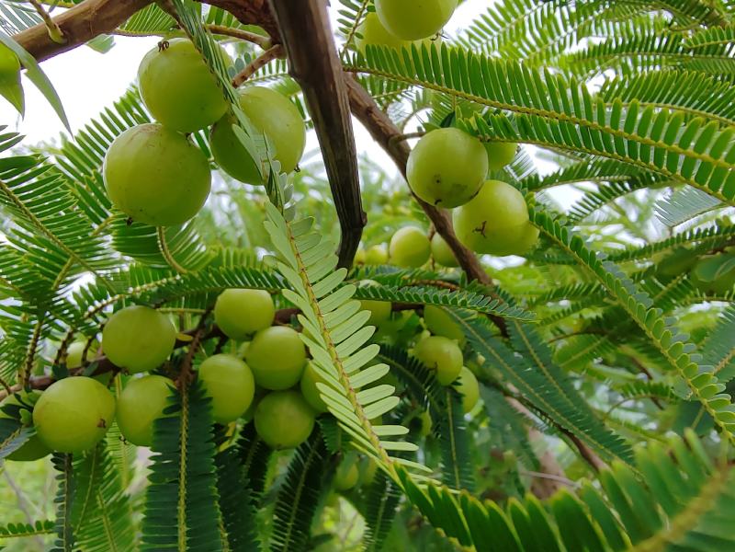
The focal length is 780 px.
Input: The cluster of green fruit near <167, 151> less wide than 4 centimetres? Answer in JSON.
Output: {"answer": false}
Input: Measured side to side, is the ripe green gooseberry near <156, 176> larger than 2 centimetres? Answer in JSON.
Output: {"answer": true}
